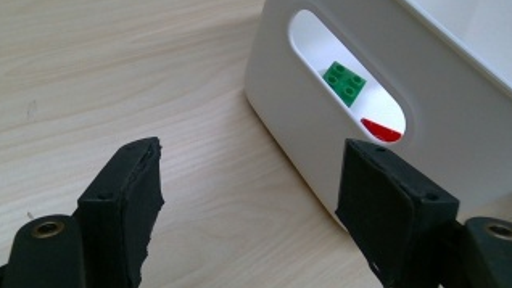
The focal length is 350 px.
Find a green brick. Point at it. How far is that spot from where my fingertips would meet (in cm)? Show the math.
Where the fingertips would meet: at (251, 171), depth ≈ 11.4 cm
Green brick: at (346, 82), depth ≈ 28.5 cm
Forward = object depth - fingertip depth = 28.5 - 11.4 = 17.1 cm
Right of the fingertips ≈ 9.3 cm
Down from the fingertips ≈ -6.1 cm
Straight-line distance = √(forward² + right² + down²) = √(17.1² + 9.3² + (-6.1)²) = 20.4 cm
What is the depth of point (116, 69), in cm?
27.9
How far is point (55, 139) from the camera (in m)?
0.238
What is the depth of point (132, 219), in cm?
7.7
